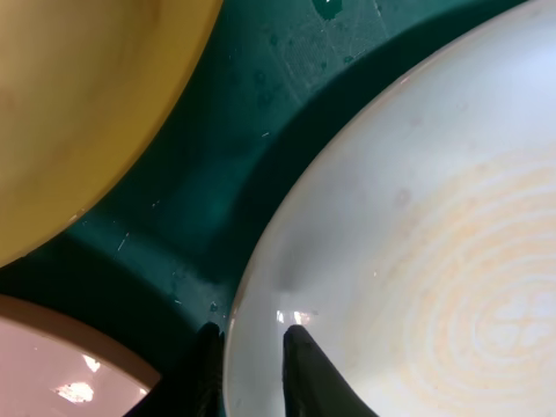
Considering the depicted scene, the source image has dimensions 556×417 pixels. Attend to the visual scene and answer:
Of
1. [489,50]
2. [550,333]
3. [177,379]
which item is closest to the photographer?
[177,379]

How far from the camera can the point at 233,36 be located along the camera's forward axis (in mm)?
87

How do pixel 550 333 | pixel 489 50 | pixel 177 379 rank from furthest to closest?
pixel 550 333, pixel 489 50, pixel 177 379

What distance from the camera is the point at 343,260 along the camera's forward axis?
0.104 meters

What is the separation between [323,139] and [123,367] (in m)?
0.079

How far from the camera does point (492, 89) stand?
0.306ft

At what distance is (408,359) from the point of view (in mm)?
120

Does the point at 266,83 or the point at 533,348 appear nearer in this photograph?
the point at 266,83

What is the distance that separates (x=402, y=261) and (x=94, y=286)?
8.8 centimetres

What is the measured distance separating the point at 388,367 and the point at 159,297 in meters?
0.074

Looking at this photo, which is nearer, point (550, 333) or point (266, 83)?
point (266, 83)

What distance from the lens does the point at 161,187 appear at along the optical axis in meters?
0.097

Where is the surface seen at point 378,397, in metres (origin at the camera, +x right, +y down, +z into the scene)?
(0.032, 0.061, 0.123)

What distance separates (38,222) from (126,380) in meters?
0.052

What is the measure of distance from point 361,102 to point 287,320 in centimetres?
6.2

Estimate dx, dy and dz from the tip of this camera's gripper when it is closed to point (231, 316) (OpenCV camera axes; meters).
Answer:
(-0.007, -0.002, 0.014)

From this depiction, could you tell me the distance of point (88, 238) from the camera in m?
0.099

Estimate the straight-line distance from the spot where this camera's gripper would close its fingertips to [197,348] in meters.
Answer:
0.020

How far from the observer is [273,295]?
0.340ft

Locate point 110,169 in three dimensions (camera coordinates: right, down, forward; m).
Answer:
(-0.033, -0.008, 0.072)

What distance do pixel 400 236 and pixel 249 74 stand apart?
5.8 cm

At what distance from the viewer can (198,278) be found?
108 mm

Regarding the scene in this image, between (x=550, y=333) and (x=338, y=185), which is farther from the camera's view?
(x=550, y=333)

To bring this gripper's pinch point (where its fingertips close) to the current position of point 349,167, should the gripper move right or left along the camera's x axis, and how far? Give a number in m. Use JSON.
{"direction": "right", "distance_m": 0.024}

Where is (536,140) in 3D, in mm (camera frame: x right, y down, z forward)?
(67, -17, 100)

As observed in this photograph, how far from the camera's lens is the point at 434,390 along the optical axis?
127 millimetres

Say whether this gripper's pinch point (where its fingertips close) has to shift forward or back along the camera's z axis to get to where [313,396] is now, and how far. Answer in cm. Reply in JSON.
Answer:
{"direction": "back", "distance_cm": 3.1}
